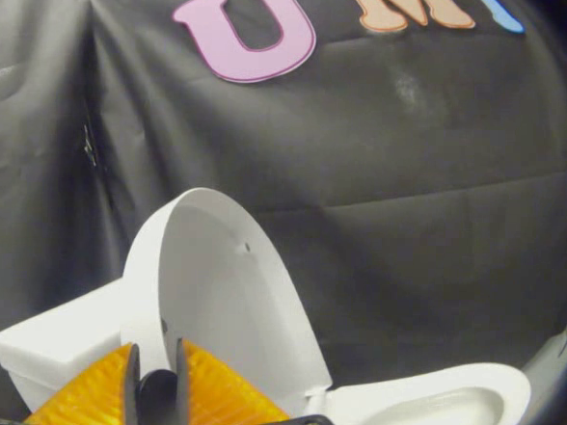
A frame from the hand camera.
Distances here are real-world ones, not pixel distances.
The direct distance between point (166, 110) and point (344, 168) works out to 458 mm.
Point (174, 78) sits 714 mm from the camera.
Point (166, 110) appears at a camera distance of 720 mm.
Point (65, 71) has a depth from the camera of 526 mm.
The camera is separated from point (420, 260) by 648 mm.
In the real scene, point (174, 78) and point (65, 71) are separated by 277 mm, point to point.
